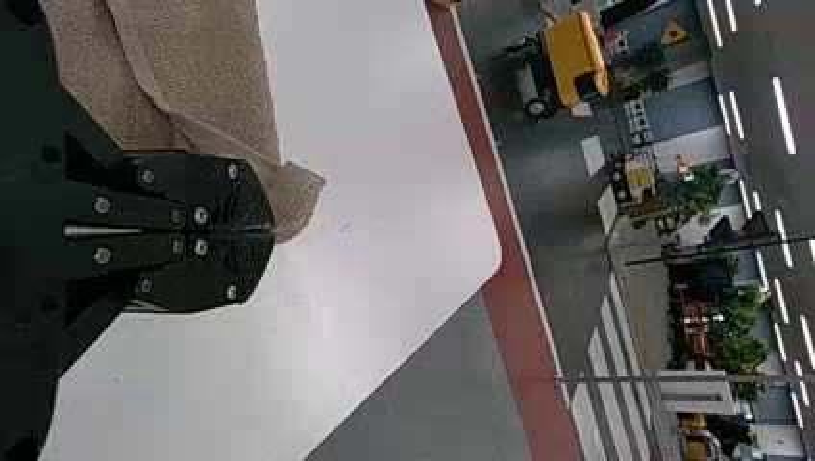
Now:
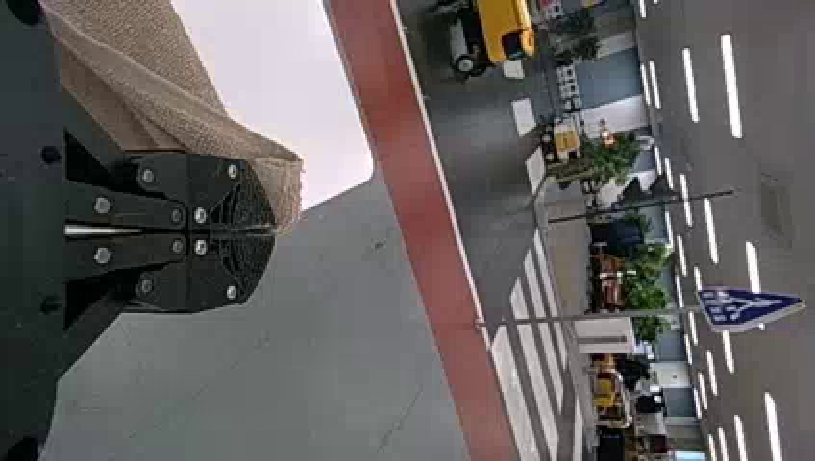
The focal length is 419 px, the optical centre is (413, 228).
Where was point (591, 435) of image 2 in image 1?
out of view
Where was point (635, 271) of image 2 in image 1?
[723, 317]
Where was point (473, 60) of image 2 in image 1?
[545, 103]
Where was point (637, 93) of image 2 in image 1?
[715, 123]
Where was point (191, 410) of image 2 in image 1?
out of view
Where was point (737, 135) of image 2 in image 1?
out of view
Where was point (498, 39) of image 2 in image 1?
[570, 81]
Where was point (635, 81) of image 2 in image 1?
[712, 111]
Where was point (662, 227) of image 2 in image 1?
[753, 268]
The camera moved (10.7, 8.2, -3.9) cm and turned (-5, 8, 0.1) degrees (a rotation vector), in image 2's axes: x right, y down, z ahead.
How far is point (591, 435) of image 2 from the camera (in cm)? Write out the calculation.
Match in image 1: out of view, so can't triangulate
Depth by eye: about 726.3 cm
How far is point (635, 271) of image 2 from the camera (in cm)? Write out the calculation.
Match in image 1: (723, 317)
Lens distortion: small
Without the rotation = (723, 317) rotated by (5, -8, -0.1) degrees = (637, 273)
Parallax in x = 637 - 635 = 2 px, too small to triangulate
Depth by eye: about 1200.6 cm
